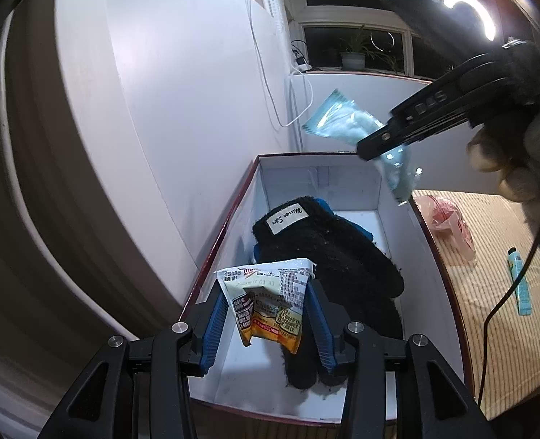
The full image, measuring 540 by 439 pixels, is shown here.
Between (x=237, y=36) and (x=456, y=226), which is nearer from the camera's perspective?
(x=456, y=226)

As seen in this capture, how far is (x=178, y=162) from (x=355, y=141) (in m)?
0.139

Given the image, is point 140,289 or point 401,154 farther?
point 401,154

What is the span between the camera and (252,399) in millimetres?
148

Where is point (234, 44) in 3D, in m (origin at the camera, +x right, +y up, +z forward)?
(-0.043, 0.217, 0.210)

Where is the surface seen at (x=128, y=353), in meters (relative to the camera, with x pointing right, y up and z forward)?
(-0.051, -0.048, 0.057)

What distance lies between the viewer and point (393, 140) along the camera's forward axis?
5.19 inches

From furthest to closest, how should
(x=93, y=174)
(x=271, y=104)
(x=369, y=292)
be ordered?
(x=271, y=104)
(x=369, y=292)
(x=93, y=174)

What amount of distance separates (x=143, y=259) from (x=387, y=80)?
713mm

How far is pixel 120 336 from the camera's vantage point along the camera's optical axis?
6.1 centimetres

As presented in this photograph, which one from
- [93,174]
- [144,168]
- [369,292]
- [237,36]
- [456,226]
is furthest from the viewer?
[237,36]

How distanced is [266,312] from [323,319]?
3.3 cm

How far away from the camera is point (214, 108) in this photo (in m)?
0.181

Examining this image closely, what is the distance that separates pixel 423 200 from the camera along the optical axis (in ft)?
0.870

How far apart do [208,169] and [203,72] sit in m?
0.087

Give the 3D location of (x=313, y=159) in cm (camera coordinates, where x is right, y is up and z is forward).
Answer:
(5.8, 8.1, 29.0)

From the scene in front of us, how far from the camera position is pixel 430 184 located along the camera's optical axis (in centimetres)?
64.7

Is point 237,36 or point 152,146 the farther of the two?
point 237,36

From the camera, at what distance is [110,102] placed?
2.70 inches

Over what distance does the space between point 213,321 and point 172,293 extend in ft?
0.170

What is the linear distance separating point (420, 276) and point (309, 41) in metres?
1.362

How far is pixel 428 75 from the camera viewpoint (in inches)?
34.93

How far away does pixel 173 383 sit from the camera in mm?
45
